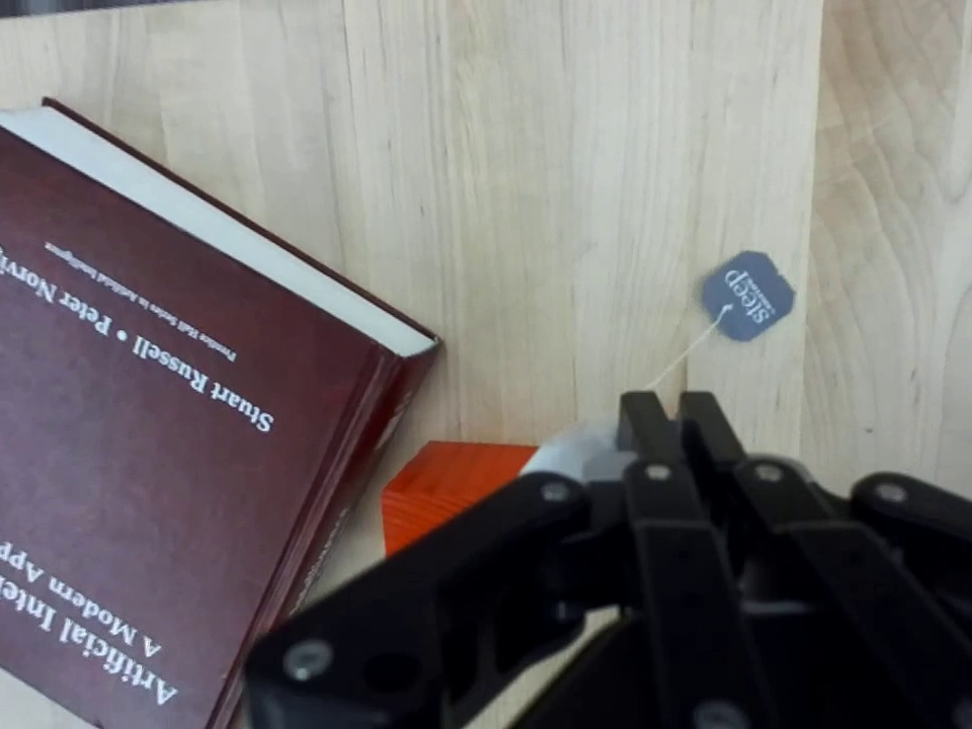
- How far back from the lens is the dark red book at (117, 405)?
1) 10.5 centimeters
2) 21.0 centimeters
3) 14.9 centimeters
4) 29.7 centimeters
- 4
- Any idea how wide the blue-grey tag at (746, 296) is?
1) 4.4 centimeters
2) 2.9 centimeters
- 2
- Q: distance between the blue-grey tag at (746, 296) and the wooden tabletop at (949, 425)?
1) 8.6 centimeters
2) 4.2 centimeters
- 1
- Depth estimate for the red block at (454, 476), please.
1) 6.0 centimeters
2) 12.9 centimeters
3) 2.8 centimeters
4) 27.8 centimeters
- 4
